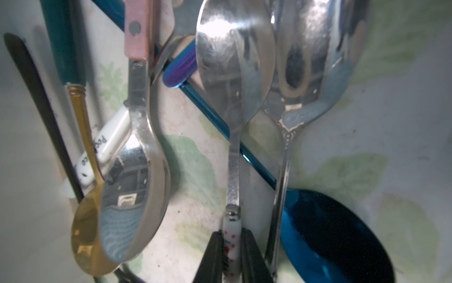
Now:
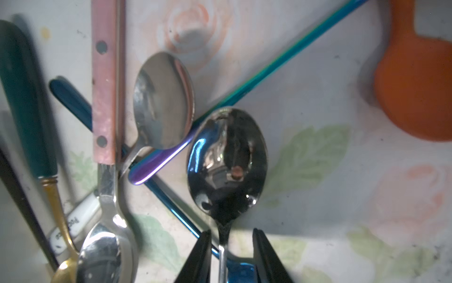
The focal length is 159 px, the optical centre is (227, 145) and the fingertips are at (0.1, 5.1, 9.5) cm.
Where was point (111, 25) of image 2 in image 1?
out of view
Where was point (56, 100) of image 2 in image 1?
[87, 1]
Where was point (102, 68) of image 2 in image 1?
out of view
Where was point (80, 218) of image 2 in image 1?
[108, 136]
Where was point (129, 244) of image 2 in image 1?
[160, 158]
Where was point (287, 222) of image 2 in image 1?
[360, 130]
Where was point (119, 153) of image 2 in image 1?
[151, 53]
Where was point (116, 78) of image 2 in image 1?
out of view
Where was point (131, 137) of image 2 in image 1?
[164, 35]
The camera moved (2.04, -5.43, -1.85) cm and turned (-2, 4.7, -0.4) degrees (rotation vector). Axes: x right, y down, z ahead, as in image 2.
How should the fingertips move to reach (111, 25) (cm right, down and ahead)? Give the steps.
Same point in image 1: out of view, so can't triangulate
Depth by eye ~ 8.3 cm
Right of the camera ~ -6.0 cm
Down from the camera ~ -5.8 cm
Offset = (right, down, depth) - fingertips = (-6.0, -5.8, 8.3) - (0.1, 5.1, 9.5) = (-6.1, -10.9, -1.2) cm
Is that point where the fingertips would close? no
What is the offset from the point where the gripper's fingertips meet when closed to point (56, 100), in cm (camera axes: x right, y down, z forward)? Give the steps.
Same point in image 1: (87, 1)
Lens distortion: small
Without the rotation = (87, 1) rotated by (2, -4.7, 0.4) degrees = (57, -23)
Parallax in y = -23 - 100 = -123 px
Pixels from centre = -23 - 145 = -168 px
Depth = (focal length * move down - pixels from centre * move ahead) / parallax = (159 * (-5.43) - (-168) * (-1.85)) / (-123) = (-863.37 - 310.8) / (-123) = -1174.17 / (-123) = 9.5 cm
Right of the camera ~ -10.3 cm
Down from the camera ~ -2.5 cm
Offset = (right, down, depth) - fingertips = (-10.3, -2.5, 9.5) - (0.1, 5.1, 9.5) = (-10.4, -7.6, 0.0) cm
Is that point where the fingertips would close? no
